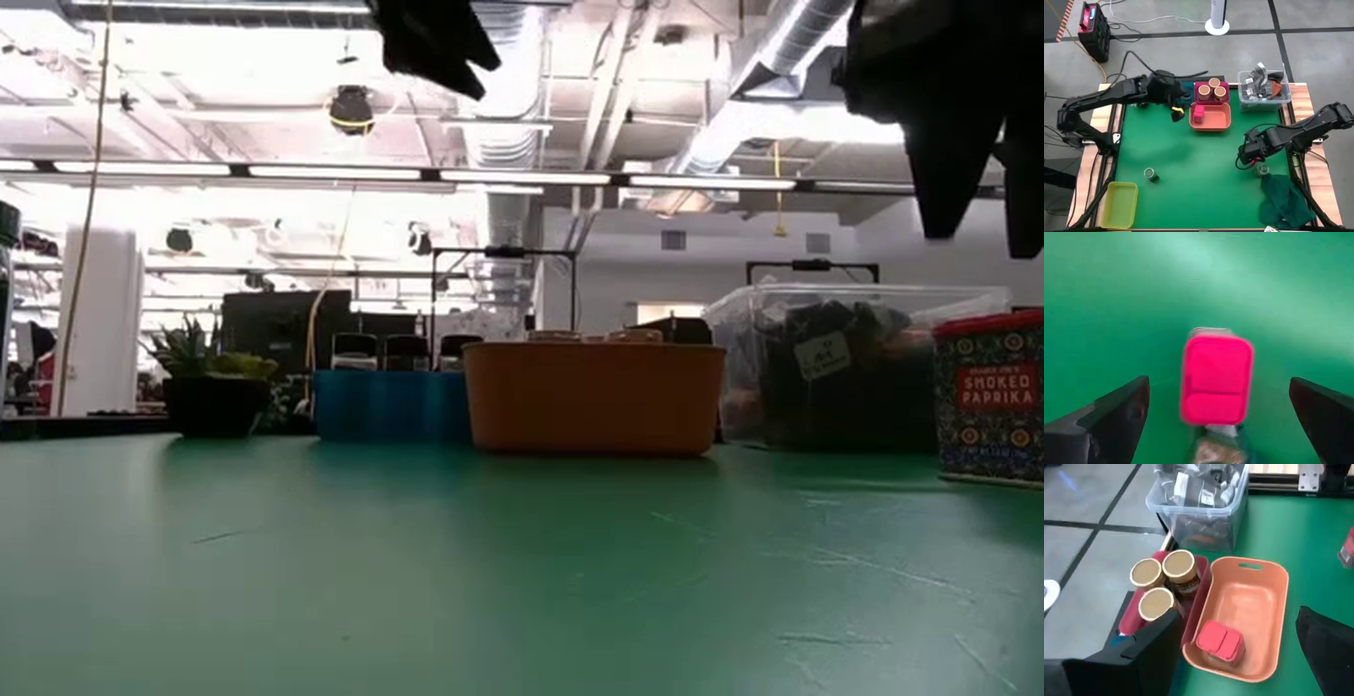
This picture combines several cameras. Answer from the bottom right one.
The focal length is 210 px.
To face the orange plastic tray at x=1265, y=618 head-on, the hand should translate 8 centimeters right and 15 centimeters down.
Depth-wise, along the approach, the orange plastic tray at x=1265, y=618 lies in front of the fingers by 26 centimeters.
